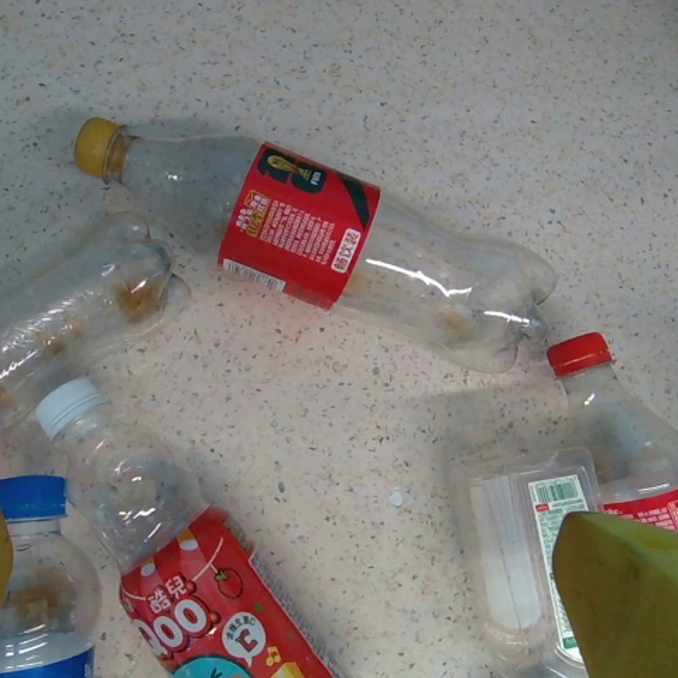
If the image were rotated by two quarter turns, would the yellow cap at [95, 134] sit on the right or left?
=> right
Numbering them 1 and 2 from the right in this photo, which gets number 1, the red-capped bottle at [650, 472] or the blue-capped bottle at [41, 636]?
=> the red-capped bottle
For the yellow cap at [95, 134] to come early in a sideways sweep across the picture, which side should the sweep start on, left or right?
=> left
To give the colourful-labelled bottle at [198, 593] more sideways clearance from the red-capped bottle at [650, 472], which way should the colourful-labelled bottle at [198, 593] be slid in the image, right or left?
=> left
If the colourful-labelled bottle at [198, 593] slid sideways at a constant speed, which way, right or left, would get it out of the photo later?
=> right
